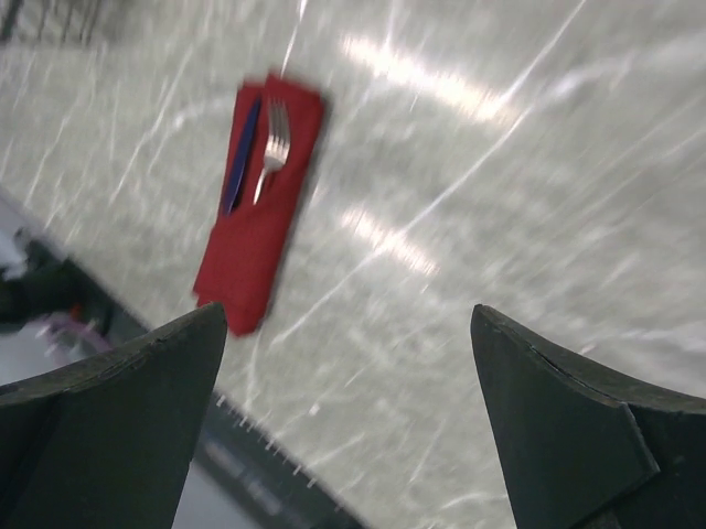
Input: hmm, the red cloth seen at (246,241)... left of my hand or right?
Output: I'm going with left.
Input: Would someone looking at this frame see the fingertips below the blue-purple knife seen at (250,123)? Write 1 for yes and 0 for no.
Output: 1.
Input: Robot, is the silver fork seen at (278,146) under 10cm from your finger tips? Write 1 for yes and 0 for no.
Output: 0
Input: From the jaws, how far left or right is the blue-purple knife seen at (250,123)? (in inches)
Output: Estimate: 3.9in left.
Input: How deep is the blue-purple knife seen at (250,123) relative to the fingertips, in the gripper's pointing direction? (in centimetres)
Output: I'd say 27.3cm.
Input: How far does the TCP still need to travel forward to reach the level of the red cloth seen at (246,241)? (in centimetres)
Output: 20.2cm in the pointing direction.
